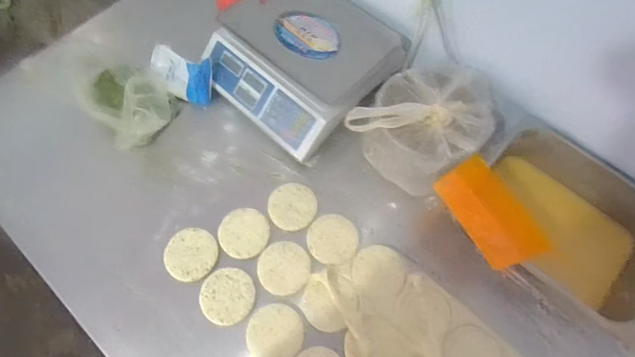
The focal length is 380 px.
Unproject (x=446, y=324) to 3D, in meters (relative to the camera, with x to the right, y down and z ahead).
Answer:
(0.222, 0.253, 0.661)

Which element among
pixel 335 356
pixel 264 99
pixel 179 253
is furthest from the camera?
pixel 264 99

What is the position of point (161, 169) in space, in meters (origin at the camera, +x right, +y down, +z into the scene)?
(-0.324, -0.018, 0.784)

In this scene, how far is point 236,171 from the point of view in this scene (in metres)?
0.79

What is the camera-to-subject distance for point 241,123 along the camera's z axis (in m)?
0.84

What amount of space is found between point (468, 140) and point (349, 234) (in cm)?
27.2

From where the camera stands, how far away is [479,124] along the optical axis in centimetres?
70.0

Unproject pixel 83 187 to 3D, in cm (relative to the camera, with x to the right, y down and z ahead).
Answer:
(-46.3, 1.9, 74.4)

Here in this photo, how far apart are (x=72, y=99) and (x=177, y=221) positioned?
308mm

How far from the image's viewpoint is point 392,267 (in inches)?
27.59

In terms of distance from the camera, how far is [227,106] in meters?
0.86

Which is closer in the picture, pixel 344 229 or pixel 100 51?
pixel 344 229

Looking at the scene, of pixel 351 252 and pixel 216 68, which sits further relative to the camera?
pixel 216 68

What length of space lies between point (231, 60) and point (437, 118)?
1.457 feet

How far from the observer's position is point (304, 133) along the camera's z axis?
2.478 ft

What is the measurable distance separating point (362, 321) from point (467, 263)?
0.23 meters

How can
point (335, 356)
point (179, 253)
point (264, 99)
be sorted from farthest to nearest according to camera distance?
point (264, 99), point (179, 253), point (335, 356)

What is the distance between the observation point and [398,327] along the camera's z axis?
0.65 meters

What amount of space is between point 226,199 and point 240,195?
0.03 meters

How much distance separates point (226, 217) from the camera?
2.398 ft

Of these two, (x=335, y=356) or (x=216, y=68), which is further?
(x=216, y=68)

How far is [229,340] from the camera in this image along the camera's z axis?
0.64 m

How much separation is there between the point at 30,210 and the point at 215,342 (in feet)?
1.44
